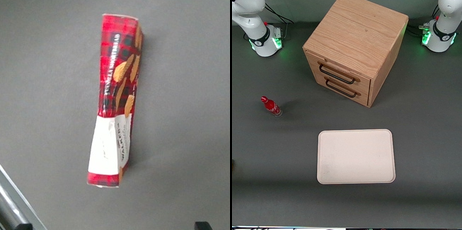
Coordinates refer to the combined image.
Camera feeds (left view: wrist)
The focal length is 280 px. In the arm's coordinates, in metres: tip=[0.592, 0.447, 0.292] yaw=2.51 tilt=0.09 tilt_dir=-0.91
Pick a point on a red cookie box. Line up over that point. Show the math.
Red cookie box: at (116, 99)
Going straight down, the gripper lands at: (139, 145)
Gap right in the image: about -0.024 m
Gap up in the image: about 0.073 m
Image right, in the arm's axes = (cos(yaw), sin(yaw)) = (cos(2.51), sin(2.51)) = (-0.807, 0.590)
Image up, in the arm's axes = (-sin(yaw), cos(yaw)) = (-0.590, -0.807)
Move = gap right * image right + gap up * image up = -0.024 * (-0.807, 0.590) + 0.073 * (-0.590, -0.807) = (-0.024, -0.073) m
New position = tip + move = (0.592, 0.447) + (-0.024, -0.073) = (0.568, 0.374) m
Length of the move = sqrt((-0.024)^2 + (-0.073)^2) = 0.077 m
Lined up already (within 0.02 m)? 0.077 >= 0.02, so no
